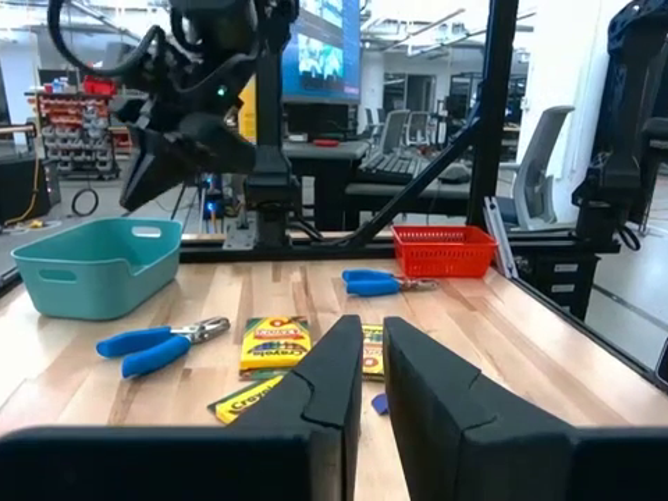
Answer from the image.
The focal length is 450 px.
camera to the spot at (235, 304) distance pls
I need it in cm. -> 52.6
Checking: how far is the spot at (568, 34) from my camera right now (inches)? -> 113.9
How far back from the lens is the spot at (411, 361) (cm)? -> 8.1
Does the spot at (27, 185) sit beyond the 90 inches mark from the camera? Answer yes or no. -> Yes
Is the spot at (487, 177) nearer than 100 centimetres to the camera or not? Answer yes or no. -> Yes
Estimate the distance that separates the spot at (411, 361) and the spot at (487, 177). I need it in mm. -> 721
